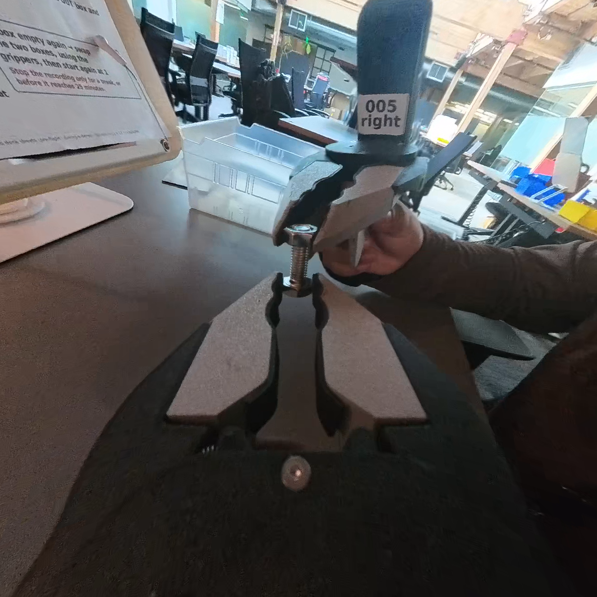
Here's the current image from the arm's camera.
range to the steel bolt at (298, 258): 13.2 centimetres
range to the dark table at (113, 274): 24.1 centimetres
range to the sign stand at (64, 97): 20.2 centimetres
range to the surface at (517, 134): 490.4 centimetres
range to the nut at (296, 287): 13.9 centimetres
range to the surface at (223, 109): 427.9 centimetres
